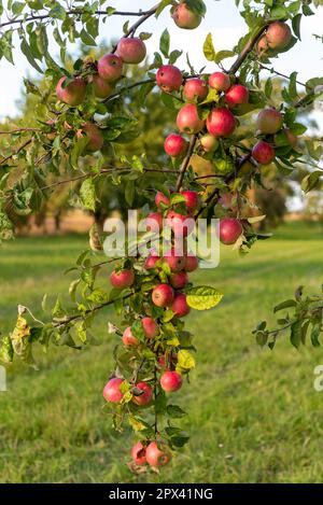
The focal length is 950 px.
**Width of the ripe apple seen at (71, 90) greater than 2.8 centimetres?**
Yes

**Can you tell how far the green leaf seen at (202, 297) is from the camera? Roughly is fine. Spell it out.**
Two hundred eighteen centimetres

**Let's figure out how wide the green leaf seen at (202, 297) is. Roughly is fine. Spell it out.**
Five centimetres

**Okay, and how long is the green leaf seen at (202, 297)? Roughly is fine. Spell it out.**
Eight centimetres

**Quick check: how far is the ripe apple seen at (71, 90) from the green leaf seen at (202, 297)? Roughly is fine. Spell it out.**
Fifty-six centimetres

